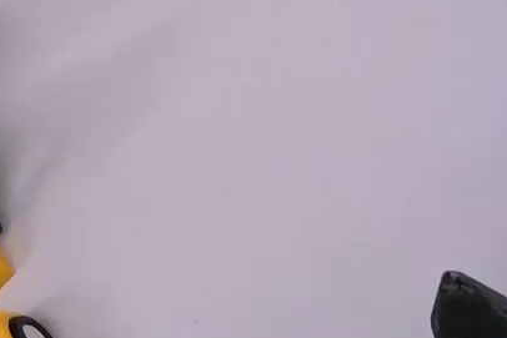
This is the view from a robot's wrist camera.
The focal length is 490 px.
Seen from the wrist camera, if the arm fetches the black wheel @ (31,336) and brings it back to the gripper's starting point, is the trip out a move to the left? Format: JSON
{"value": "yes"}
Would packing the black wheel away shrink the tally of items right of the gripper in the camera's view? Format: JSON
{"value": "no"}
